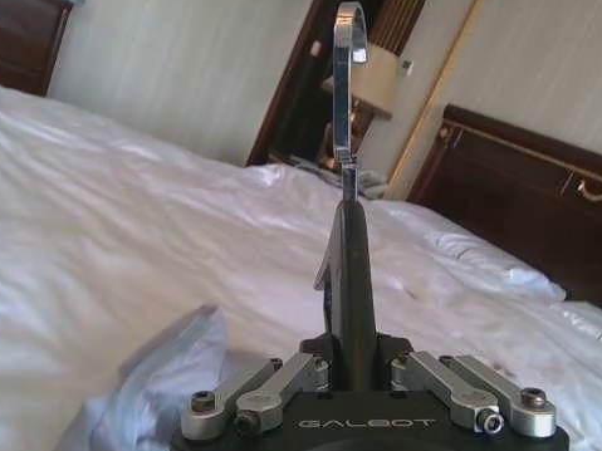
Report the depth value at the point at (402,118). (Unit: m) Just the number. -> 2.840
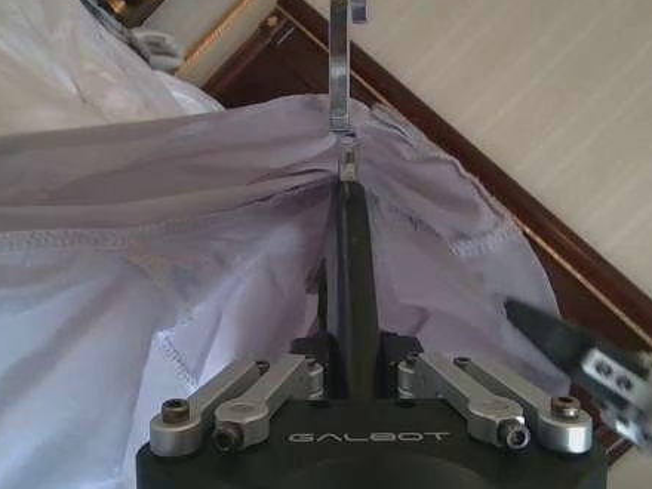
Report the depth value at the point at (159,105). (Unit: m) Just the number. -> 1.367
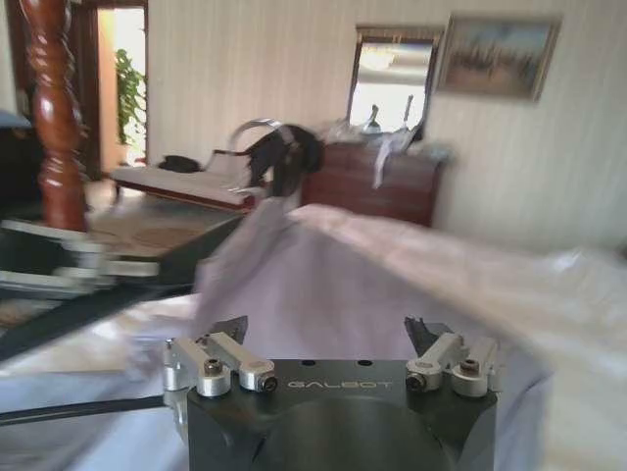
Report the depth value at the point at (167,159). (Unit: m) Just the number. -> 4.223
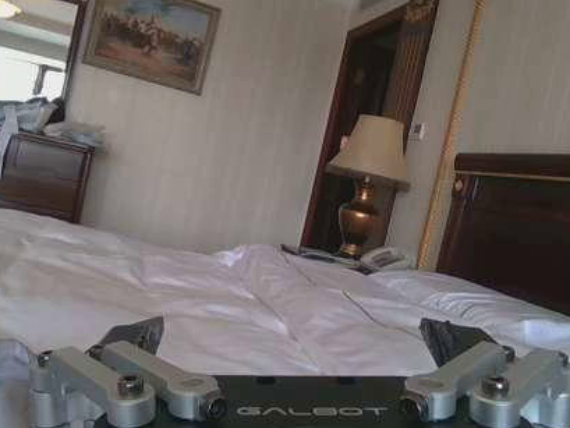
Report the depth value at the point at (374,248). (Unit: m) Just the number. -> 2.950
